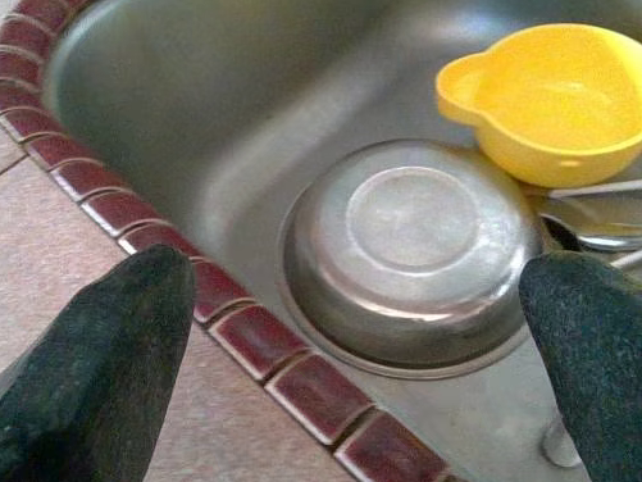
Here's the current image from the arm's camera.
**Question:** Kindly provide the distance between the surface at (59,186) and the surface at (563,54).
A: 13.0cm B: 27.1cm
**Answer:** B

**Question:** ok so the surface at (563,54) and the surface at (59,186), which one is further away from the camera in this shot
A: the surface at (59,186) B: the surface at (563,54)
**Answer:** B

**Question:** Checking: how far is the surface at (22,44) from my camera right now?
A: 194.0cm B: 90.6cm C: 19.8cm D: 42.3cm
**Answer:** C

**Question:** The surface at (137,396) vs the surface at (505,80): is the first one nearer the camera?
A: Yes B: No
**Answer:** A

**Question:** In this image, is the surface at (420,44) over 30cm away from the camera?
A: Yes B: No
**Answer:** A

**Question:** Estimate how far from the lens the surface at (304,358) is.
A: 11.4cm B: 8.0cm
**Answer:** A

